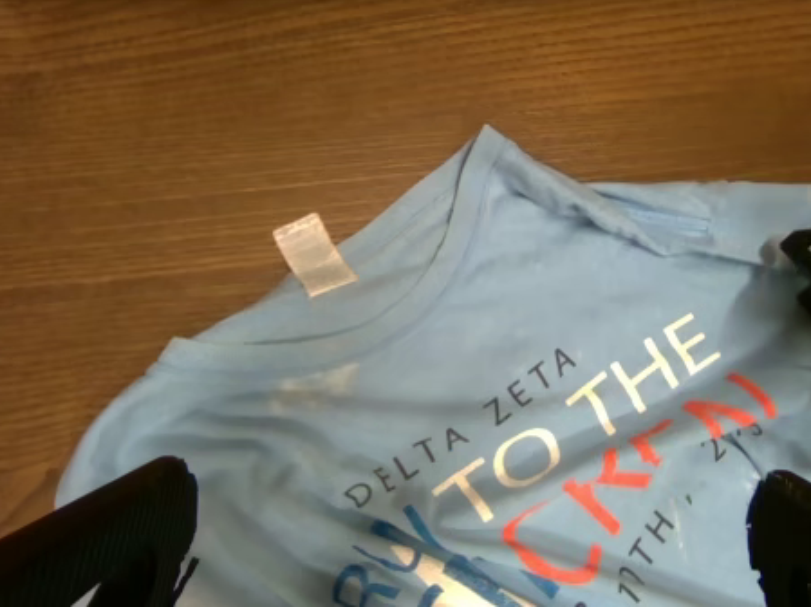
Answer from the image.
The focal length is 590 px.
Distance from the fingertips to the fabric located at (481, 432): 22.8 centimetres.
